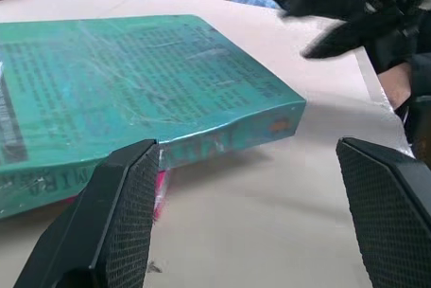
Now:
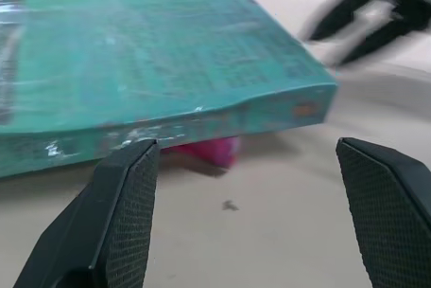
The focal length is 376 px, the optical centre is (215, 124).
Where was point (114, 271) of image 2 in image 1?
on the gripper
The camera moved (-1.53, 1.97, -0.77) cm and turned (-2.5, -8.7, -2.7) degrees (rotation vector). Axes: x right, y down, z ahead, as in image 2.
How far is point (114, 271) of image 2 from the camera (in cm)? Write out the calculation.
Same point in image 1: it moves with the camera, so can't triangulate
Depth by eye ≈ 6.3 cm
